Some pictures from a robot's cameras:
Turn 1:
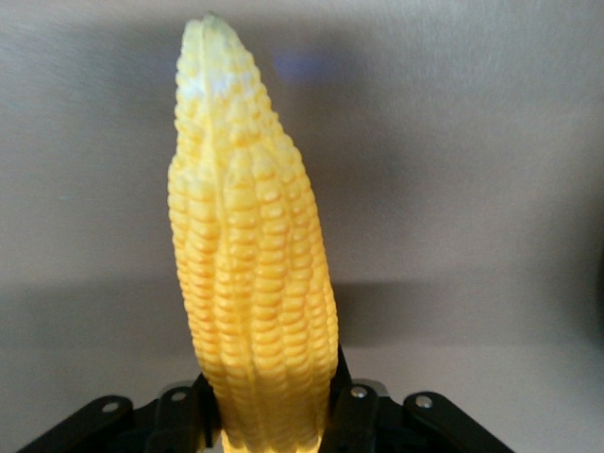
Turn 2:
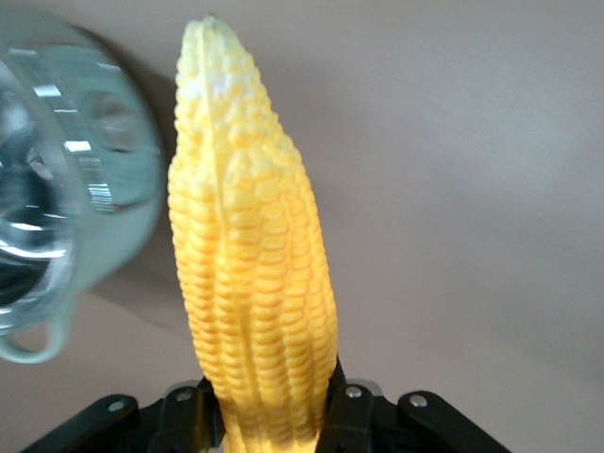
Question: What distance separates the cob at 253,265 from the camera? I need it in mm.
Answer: about 95 millimetres

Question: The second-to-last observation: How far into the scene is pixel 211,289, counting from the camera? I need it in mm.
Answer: about 96 millimetres

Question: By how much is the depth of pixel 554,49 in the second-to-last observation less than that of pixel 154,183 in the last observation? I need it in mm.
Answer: 203 millimetres

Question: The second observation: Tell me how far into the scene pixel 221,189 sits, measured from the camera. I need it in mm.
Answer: about 88 millimetres

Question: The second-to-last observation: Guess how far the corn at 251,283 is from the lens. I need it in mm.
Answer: about 95 millimetres

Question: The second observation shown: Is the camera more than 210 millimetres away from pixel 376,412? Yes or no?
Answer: no

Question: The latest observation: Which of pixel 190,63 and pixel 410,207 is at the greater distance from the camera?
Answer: pixel 410,207

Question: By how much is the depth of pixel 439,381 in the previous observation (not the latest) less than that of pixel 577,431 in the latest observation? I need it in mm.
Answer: 224 millimetres

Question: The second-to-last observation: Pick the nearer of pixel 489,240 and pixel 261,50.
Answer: pixel 261,50

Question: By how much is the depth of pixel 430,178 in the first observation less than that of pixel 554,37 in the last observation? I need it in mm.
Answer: 138 millimetres

